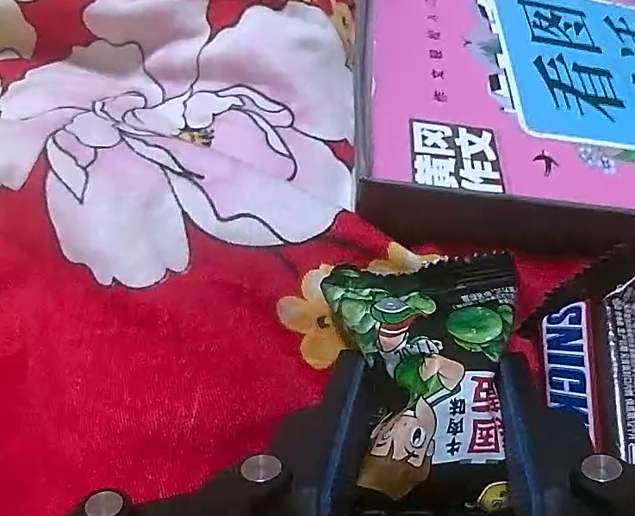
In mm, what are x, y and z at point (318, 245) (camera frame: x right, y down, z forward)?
(0, -3, 137)

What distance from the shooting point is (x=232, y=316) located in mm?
131

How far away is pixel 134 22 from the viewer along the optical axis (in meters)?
0.197

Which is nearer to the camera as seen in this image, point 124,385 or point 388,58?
point 124,385

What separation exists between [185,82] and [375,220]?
0.109 m

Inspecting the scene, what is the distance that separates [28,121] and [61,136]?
2.8cm

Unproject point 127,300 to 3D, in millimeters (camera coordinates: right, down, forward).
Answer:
(-49, 11, 130)

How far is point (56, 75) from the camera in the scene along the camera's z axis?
0.652 ft

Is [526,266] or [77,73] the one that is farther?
[77,73]

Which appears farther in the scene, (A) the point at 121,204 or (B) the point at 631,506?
(A) the point at 121,204

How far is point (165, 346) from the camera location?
0.126 m

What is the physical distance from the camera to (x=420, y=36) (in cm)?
20.6

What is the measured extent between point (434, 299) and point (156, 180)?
0.083 m

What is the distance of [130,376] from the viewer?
123 mm

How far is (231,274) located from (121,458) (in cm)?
5.4

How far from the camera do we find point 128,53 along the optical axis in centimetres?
20.7

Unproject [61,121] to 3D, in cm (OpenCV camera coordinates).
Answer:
(-9.2, -4.5, 16.7)

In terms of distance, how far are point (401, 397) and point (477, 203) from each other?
55 mm

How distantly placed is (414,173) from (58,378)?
12.5 cm

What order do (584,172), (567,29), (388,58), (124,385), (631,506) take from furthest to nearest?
(567,29), (388,58), (584,172), (124,385), (631,506)

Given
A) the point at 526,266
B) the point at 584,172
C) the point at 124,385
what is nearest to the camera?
the point at 124,385

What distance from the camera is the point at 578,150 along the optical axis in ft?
0.594

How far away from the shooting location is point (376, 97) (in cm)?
18.5
